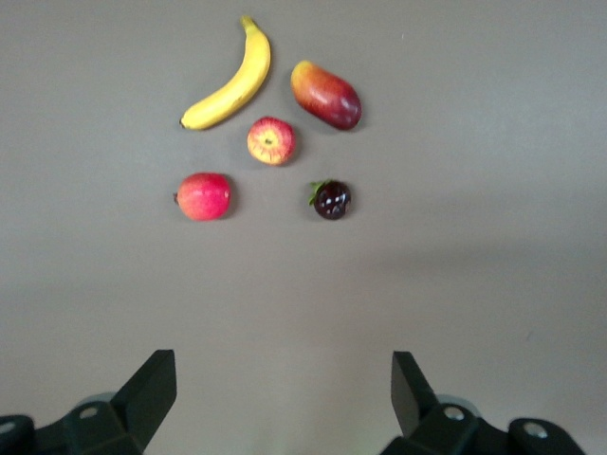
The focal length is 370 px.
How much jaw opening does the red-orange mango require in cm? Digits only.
6.3
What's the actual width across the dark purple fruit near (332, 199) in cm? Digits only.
4.8
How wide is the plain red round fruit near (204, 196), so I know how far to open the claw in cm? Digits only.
8.1
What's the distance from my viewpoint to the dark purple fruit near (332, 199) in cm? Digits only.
54.5
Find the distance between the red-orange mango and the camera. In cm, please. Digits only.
51.6
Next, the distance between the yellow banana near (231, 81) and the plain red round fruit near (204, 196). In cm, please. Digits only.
17.8
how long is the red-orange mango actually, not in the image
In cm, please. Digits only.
11.7
